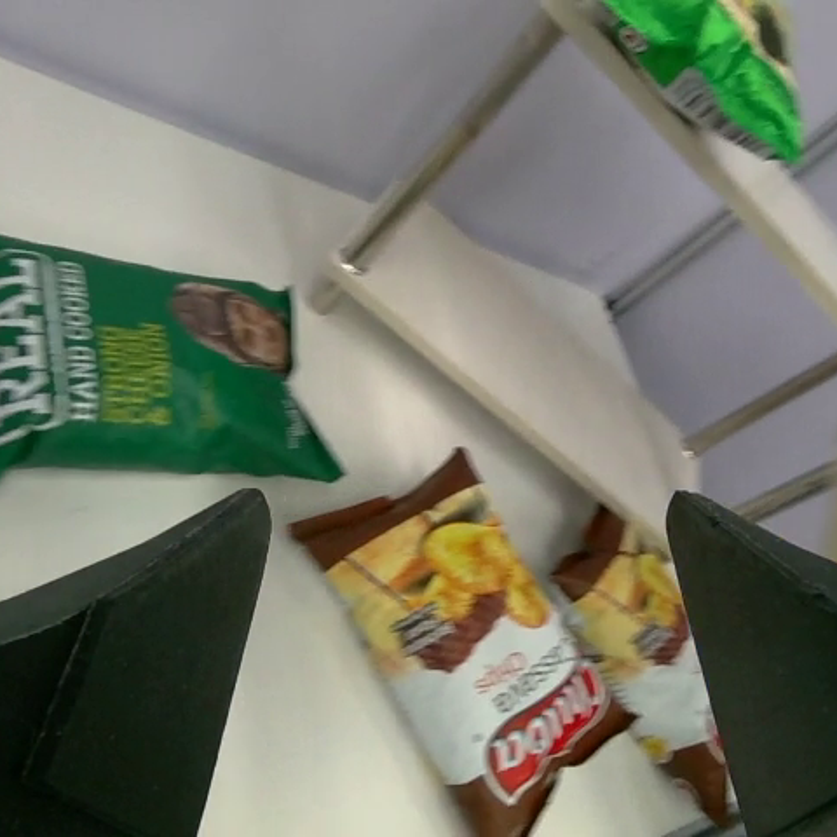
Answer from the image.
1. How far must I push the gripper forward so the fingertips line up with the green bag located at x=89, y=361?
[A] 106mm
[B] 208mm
B
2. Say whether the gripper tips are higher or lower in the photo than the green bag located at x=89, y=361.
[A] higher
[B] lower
B
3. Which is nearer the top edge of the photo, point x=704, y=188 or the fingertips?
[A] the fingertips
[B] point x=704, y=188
B
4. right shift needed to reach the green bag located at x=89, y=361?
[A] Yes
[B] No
B
